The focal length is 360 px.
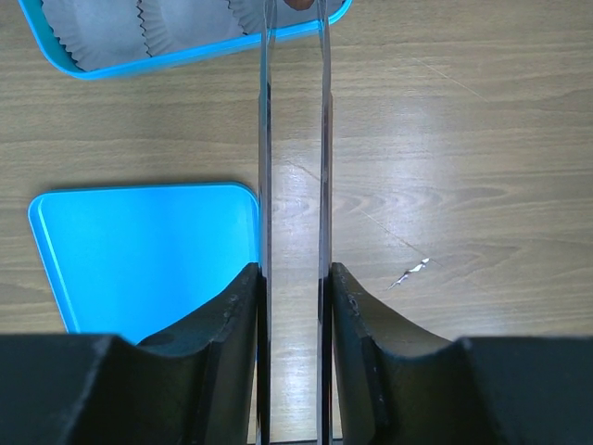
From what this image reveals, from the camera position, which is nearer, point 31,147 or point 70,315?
point 31,147

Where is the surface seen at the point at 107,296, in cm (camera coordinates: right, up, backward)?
(-17.6, -6.6, -33.2)

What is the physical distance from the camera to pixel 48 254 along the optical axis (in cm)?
31.1

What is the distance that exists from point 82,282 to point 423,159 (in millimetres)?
320

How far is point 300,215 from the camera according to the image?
317 mm

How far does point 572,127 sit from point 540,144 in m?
0.028

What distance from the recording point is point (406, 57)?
0.889 ft

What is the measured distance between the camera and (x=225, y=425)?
7.7 centimetres

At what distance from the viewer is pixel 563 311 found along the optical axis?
376 millimetres

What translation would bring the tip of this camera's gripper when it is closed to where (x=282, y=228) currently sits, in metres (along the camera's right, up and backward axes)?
(-0.012, 0.014, -0.171)

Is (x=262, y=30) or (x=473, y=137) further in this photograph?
(x=473, y=137)

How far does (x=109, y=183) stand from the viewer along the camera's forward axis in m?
0.295

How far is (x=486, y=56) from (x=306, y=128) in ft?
0.488

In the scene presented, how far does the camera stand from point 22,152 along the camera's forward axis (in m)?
0.281

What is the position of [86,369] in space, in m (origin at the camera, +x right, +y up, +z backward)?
(-0.020, -0.013, -0.033)

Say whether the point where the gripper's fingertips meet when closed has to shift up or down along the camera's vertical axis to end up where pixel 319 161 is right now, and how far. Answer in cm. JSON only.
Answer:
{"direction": "up", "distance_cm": 6.9}

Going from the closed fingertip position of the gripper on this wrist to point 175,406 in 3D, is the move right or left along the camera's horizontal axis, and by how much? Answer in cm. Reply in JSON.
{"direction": "left", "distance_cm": 1.7}

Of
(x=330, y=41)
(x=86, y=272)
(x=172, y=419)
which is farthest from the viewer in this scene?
(x=86, y=272)

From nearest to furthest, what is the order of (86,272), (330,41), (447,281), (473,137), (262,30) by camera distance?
(262,30), (330,41), (473,137), (86,272), (447,281)

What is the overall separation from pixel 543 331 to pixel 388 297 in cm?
18.4

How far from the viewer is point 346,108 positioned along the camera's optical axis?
283 millimetres

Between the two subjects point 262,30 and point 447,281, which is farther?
point 447,281

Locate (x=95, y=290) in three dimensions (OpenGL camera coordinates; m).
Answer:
(-0.184, -0.060, -0.329)

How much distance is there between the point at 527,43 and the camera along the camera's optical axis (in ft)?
0.892

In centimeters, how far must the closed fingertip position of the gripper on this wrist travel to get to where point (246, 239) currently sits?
17.3

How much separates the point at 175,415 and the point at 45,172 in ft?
1.001

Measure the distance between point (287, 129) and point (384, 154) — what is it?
8.3cm
